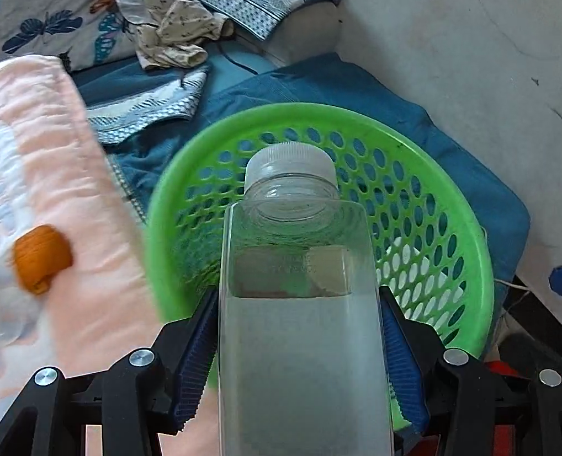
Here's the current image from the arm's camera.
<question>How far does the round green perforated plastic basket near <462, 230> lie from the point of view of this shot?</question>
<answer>~0.277 meters</answer>
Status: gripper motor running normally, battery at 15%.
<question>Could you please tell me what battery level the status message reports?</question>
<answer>The battery level is reported as 15%.</answer>
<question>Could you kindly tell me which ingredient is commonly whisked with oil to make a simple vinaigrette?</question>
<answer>Vinegar</answer>
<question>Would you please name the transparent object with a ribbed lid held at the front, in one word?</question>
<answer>Bottle</answer>
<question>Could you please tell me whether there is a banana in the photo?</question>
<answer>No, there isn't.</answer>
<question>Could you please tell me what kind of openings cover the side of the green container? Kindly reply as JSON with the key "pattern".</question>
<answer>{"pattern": "rounded holes"}</answer>
